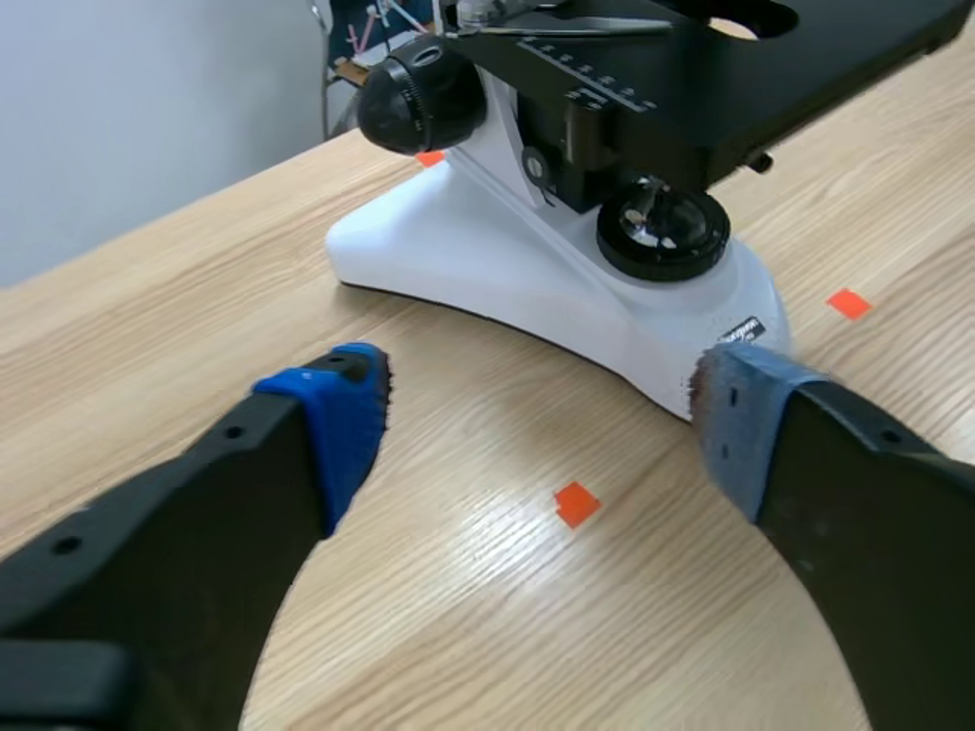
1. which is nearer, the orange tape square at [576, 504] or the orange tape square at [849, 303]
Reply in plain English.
That's the orange tape square at [576, 504].
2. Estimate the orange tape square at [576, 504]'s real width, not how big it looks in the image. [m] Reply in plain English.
About 0.019 metres, judging by the image.
